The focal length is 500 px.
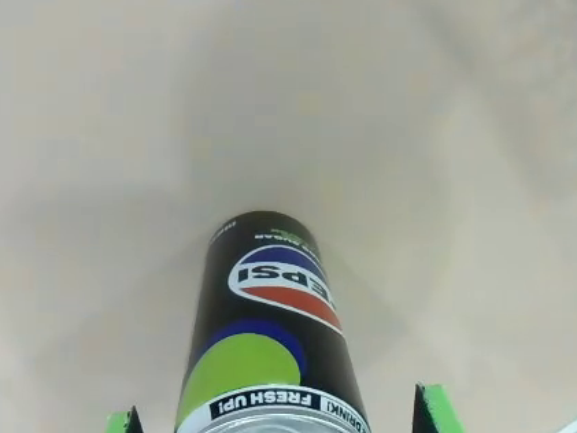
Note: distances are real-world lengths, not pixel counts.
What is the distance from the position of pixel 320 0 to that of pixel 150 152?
10.1cm

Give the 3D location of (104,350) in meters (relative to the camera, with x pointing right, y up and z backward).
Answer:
(-0.101, -0.073, -0.255)

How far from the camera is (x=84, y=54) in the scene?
0.655ft

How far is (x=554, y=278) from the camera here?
26.0 centimetres

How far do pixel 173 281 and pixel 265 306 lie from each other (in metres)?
0.118

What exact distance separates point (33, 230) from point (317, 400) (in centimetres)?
18.5

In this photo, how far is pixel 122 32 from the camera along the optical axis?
0.198m

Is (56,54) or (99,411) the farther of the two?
(99,411)

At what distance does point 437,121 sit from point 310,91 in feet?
0.201

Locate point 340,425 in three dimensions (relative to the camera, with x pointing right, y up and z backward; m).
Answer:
(0.012, -0.046, -0.102)

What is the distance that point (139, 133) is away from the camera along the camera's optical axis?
0.705 feet

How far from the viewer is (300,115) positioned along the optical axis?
218 millimetres

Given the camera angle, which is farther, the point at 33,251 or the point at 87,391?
the point at 87,391

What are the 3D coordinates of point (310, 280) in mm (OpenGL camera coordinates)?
(7, -20, -159)

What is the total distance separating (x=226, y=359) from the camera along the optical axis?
0.118 metres

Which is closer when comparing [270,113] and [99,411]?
[270,113]

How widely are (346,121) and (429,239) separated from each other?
0.074 meters

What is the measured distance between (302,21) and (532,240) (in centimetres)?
16.5

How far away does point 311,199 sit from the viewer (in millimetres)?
232

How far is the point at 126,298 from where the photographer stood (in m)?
0.245

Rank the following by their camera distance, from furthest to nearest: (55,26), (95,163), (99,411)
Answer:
(99,411), (95,163), (55,26)

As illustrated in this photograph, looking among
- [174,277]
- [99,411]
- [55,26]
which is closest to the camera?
[55,26]

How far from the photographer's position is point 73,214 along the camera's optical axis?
0.742 ft
